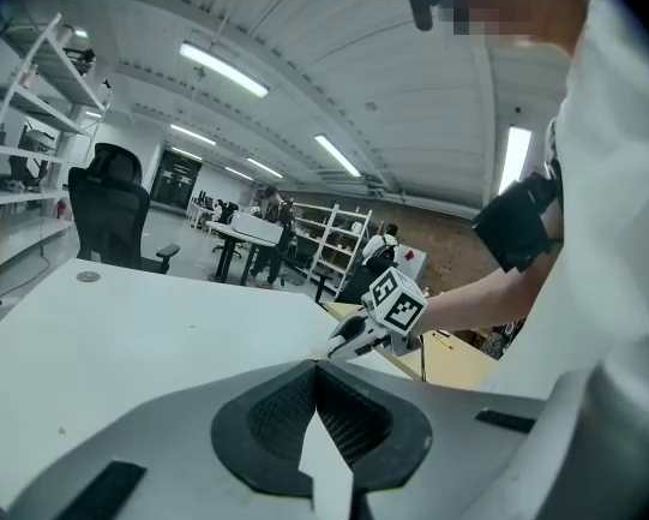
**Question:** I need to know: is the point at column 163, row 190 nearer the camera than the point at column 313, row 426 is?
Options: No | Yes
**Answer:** No

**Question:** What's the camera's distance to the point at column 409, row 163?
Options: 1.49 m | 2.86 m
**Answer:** 2.86 m

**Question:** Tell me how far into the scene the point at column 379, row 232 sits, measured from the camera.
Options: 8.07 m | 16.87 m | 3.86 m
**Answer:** 3.86 m

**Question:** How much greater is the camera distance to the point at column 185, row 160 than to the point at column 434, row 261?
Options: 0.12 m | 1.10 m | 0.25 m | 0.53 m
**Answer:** 1.10 m

